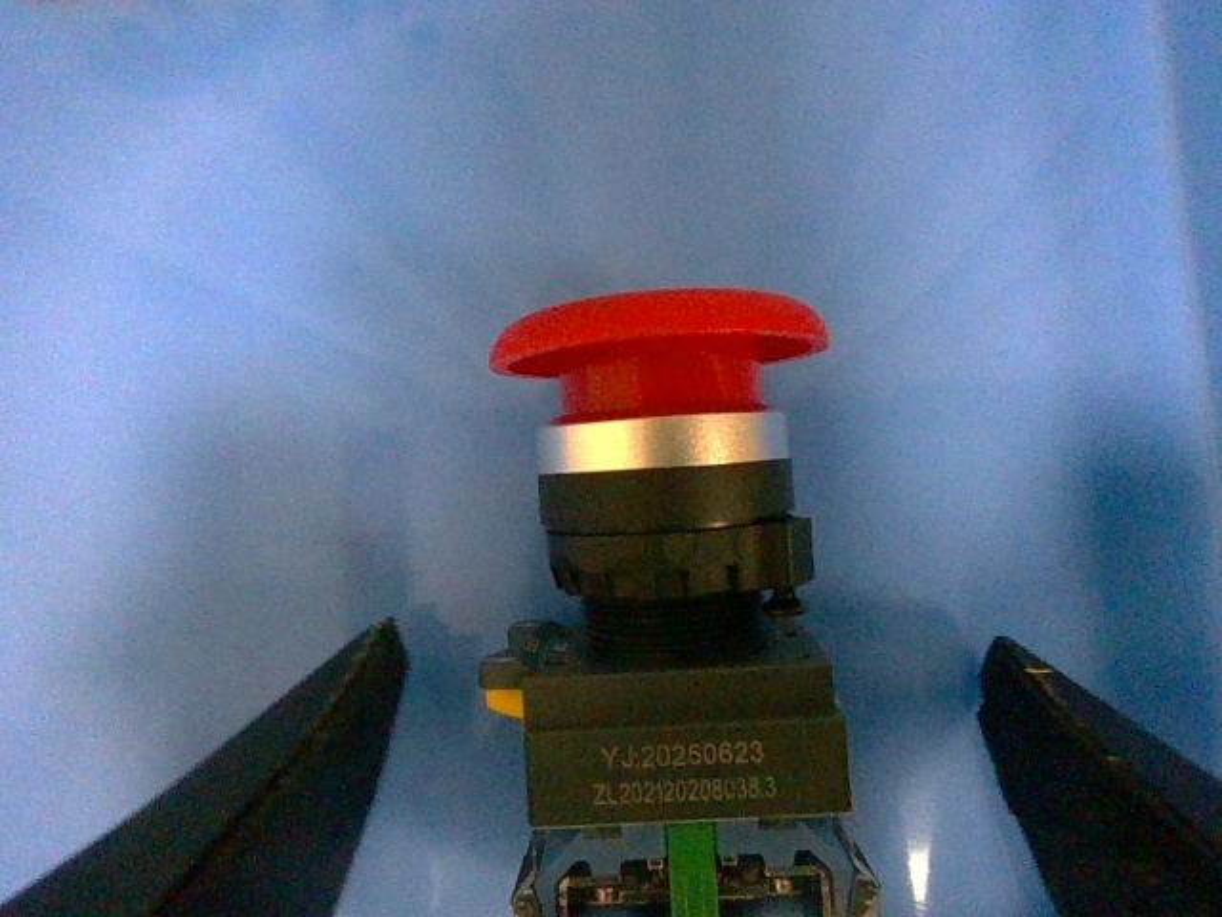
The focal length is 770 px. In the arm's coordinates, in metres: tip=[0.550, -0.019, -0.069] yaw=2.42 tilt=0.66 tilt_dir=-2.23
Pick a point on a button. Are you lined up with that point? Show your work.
Button: pixel (663, 583)
Going straight down, the gripper lands at: (676, 630)
Error right in the image: about -0.003 m
Error up in the image: about 0.007 m
Image right, in the arm's axes = (cos(yaw), sin(yaw)) = (cos(2.42), sin(2.42)) = (-0.751, 0.661)
Image up, in the arm's axes = (-sin(yaw), cos(yaw)) = (-0.661, -0.751)
Move = error right * image right + error up * image up = -0.003 * (-0.751, 0.661) + 0.007 * (-0.661, -0.751) = (-0.002, -0.007) m
New position = tip + move = (0.550, -0.019) + (-0.002, -0.007) = (0.548, -0.026) m
Distance to move = sqrt((-0.002)^2 + (-0.007)^2) = 0.007 m
Lined up (within 0.02 m)? 0.007 < 0.02, so yes
